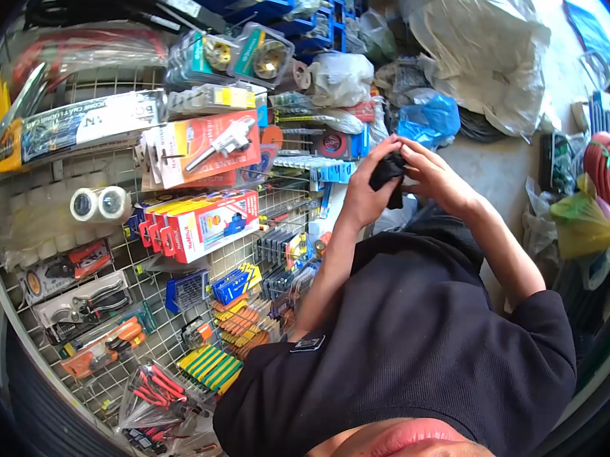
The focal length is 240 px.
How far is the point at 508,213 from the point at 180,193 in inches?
63.38

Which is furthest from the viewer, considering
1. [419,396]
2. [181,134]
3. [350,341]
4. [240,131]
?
[240,131]

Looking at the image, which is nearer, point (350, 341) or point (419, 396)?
point (419, 396)

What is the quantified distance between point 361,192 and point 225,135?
0.28m

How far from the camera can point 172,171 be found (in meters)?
0.40

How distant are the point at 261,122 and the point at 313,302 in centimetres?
54.9

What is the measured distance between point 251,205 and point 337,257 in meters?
0.21

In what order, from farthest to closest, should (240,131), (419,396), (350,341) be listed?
(240,131) → (350,341) → (419,396)

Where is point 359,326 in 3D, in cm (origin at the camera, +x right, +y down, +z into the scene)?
(6.0, 11.2, 24.6)

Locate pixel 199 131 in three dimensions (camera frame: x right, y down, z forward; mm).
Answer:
(-209, -188, 403)

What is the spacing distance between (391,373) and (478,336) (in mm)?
94

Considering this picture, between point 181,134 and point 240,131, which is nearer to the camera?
point 181,134

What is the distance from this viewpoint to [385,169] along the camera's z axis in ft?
1.16

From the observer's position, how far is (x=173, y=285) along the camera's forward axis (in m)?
0.52

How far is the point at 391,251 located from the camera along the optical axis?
408 mm

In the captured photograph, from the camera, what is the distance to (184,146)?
0.39 metres

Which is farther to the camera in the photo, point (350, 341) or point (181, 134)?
point (181, 134)

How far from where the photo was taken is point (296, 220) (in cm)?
113.8

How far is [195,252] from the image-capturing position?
14.94 inches

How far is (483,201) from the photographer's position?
0.26 m

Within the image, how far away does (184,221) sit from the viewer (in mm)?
349

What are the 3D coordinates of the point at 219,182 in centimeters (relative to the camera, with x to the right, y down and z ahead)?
(-21.2, -11.3, 54.5)

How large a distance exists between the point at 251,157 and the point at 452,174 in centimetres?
39.9
